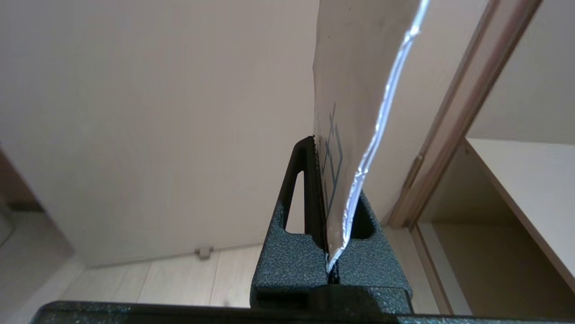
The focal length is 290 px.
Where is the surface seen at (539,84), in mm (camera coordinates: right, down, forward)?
(496, -155, 566)

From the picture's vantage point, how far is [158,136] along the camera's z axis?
1.828 feet

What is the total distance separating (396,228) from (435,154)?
33.7 cm

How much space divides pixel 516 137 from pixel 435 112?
0.661 ft

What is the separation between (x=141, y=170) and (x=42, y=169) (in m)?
0.177

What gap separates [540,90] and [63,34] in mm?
851

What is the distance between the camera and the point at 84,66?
0.448 m

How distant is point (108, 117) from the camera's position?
0.512 m

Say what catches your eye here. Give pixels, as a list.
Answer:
- flat pale card sign [354,85]

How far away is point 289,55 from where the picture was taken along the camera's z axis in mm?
497

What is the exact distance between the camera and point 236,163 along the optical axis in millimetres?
643

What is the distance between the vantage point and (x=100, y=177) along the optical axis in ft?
1.952

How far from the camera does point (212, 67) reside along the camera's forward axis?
19.15 inches

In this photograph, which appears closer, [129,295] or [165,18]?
[165,18]

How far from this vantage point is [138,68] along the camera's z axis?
0.465 meters

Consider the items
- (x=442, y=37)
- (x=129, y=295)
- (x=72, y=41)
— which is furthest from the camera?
(x=129, y=295)

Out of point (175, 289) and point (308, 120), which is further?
point (175, 289)

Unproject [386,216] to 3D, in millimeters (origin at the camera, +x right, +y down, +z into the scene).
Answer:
(310, 171, 925)
